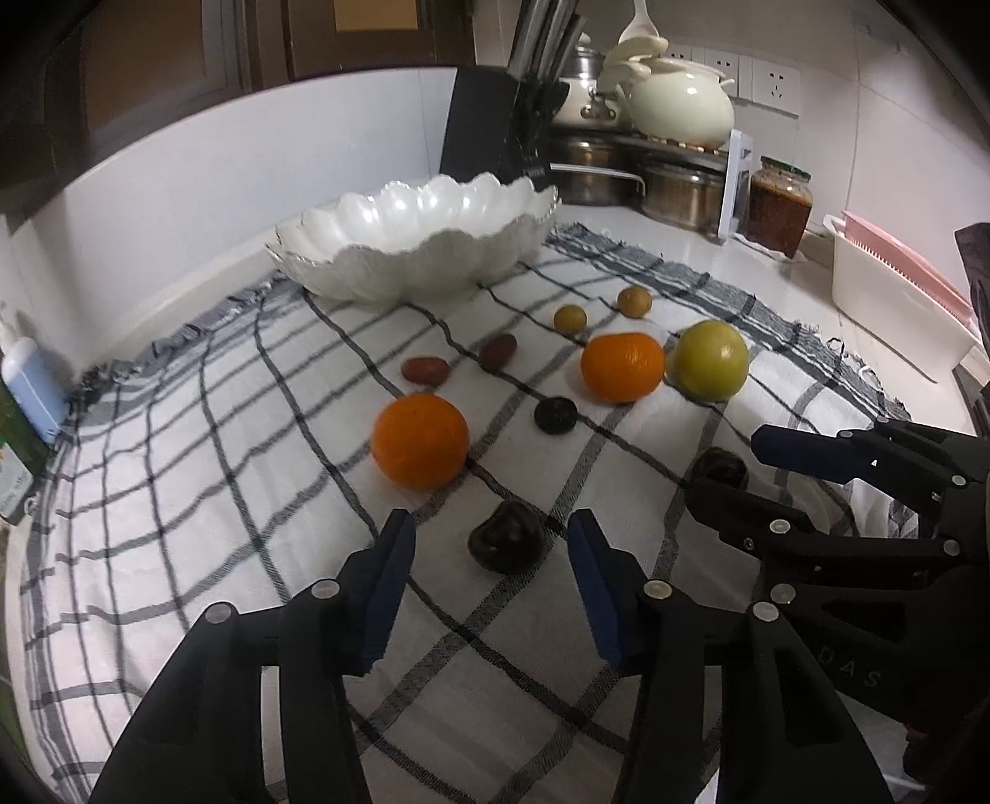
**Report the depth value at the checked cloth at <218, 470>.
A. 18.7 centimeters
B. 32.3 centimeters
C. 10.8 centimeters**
A. 18.7 centimeters

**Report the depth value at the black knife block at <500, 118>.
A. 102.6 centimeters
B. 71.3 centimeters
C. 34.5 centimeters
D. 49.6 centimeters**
C. 34.5 centimeters

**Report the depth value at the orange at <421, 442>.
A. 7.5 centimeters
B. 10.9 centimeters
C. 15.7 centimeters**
C. 15.7 centimeters

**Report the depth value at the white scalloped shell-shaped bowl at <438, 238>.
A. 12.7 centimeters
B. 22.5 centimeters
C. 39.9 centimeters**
B. 22.5 centimeters

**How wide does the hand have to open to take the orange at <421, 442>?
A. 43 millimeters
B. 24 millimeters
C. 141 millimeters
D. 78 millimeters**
A. 43 millimeters

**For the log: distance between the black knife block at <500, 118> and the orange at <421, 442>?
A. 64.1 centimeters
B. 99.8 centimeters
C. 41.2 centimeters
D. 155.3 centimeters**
C. 41.2 centimeters

